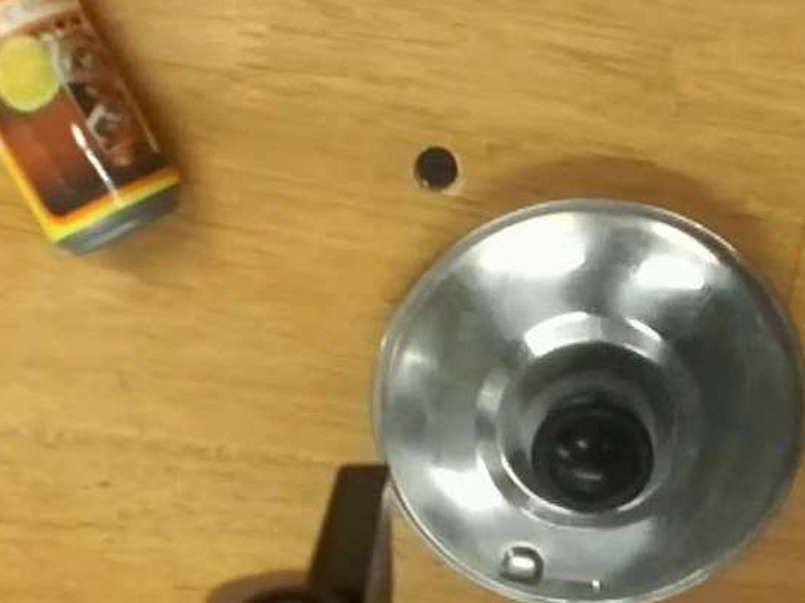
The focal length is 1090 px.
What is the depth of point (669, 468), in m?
0.234
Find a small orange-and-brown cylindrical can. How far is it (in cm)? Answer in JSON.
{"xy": [25, 52], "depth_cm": 20.3}
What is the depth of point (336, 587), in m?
0.121
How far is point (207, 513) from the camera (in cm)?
26.1
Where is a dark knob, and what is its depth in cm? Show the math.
Location: (593, 456)
Opposite edges: (532, 454), (652, 454)
Size in the image = 652 - 532 = 120 px
Actual size ≈ 2.5 cm
Distance from the camera = focal length × actual size / size in the image = 1090 × 2.5 / 120 = 22.7 cm
